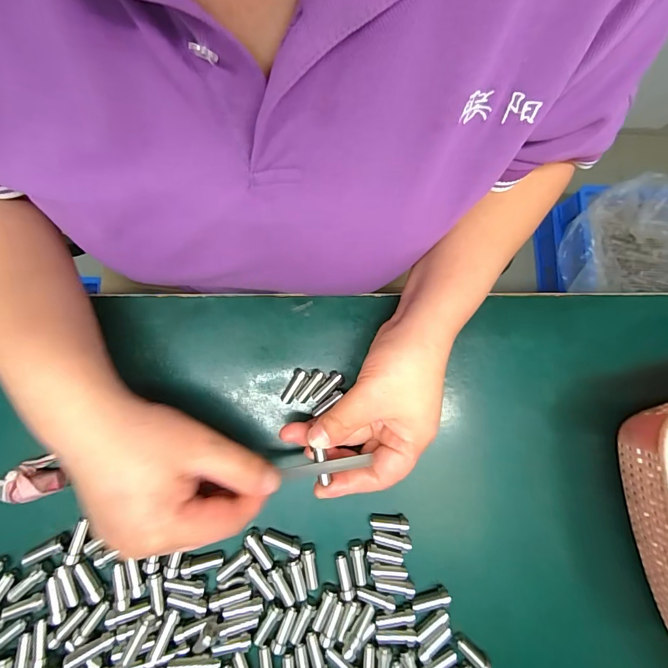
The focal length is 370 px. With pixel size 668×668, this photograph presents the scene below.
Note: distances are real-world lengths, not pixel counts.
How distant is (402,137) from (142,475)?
0.215m

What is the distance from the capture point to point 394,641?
26.8 cm

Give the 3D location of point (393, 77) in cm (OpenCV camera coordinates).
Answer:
(2.7, -11.6, 16.1)

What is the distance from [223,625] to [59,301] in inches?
9.20

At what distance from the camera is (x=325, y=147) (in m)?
0.187

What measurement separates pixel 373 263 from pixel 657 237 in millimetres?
1021

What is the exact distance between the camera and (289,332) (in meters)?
0.288

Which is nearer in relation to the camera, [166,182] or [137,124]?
[137,124]

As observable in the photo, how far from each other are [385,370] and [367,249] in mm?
81

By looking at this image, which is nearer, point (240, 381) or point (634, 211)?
point (240, 381)

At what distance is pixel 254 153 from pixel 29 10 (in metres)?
0.097

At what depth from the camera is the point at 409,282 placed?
27.9cm

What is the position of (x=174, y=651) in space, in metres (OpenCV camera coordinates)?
(-0.103, 0.203, 0.254)

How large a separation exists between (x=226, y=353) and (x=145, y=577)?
0.155 metres

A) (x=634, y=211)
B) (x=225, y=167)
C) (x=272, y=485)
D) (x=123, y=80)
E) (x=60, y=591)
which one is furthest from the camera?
(x=634, y=211)

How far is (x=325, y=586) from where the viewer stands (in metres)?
0.272

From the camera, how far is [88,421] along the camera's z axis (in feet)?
0.641

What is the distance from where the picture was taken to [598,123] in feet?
0.669

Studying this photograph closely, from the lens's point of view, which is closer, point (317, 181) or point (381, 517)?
point (317, 181)

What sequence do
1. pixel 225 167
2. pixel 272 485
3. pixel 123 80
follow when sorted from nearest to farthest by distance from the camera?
pixel 123 80
pixel 225 167
pixel 272 485

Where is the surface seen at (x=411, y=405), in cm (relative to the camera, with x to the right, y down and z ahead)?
(4.7, 4.2, 22.8)

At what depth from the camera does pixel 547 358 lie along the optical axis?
1.003 ft

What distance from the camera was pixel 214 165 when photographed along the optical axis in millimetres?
194
